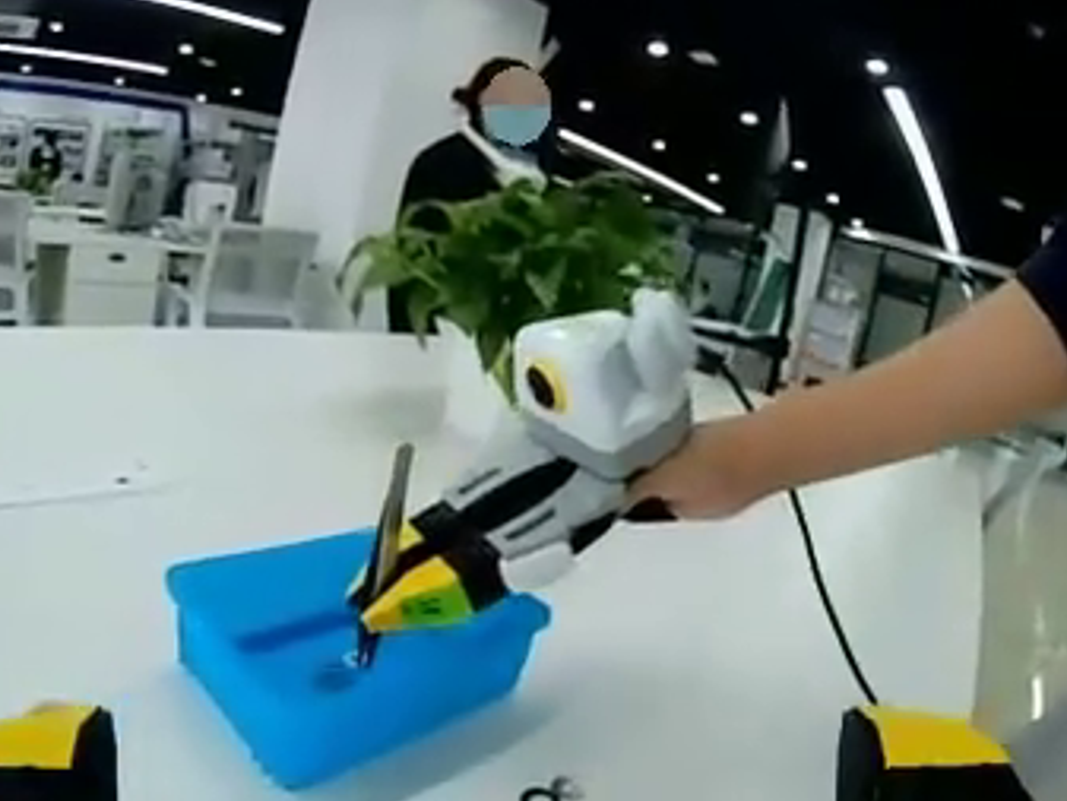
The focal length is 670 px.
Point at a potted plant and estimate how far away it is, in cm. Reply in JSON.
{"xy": [511, 258], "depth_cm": 68.6}
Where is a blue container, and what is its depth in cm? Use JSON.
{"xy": [264, 618], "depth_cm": 34.4}
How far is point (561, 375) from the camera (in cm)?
29.5
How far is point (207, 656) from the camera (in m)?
0.27
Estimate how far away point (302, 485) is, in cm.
55.6
